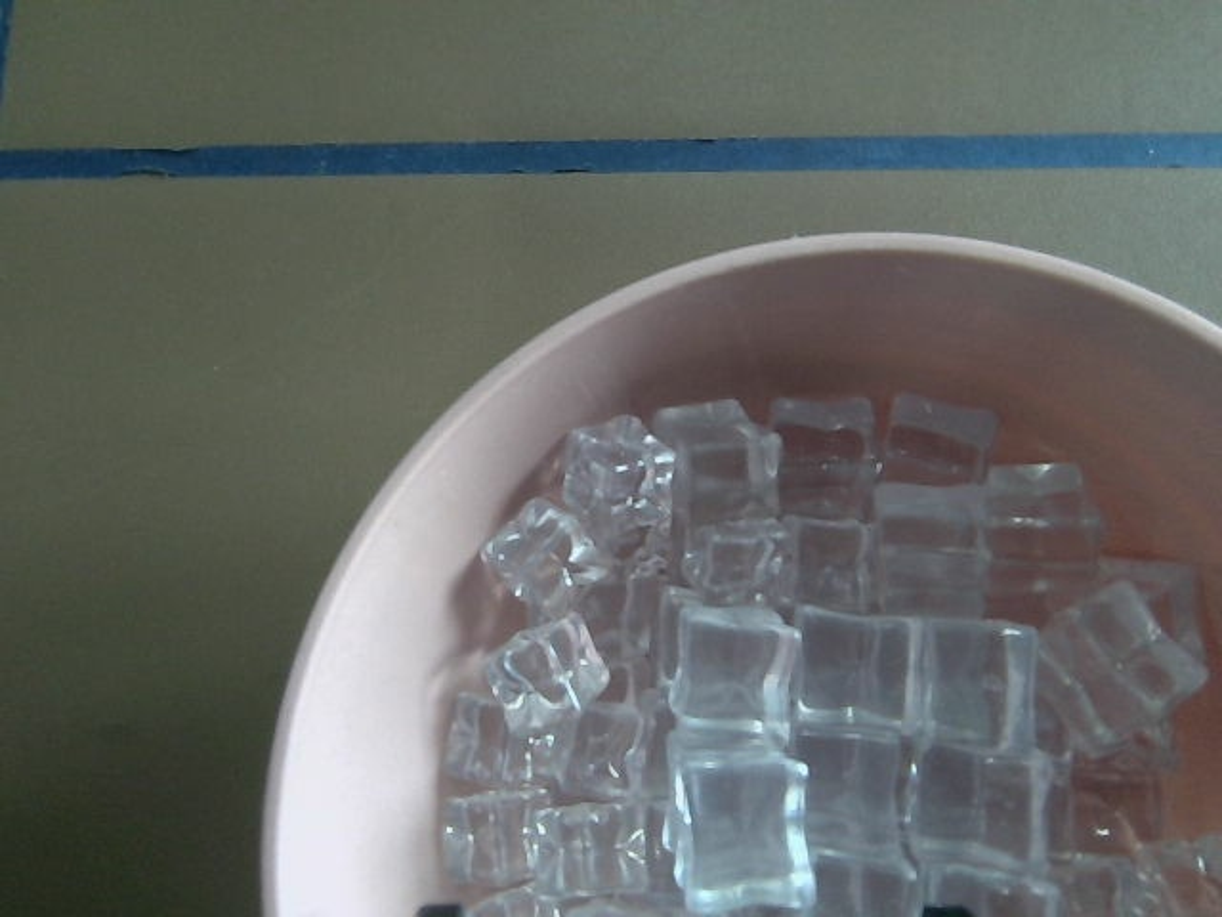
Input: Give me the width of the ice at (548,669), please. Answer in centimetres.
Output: approximately 2.4 centimetres
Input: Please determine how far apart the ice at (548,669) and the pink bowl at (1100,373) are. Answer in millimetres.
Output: approximately 126 millimetres
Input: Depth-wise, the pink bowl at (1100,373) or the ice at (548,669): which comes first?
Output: the pink bowl
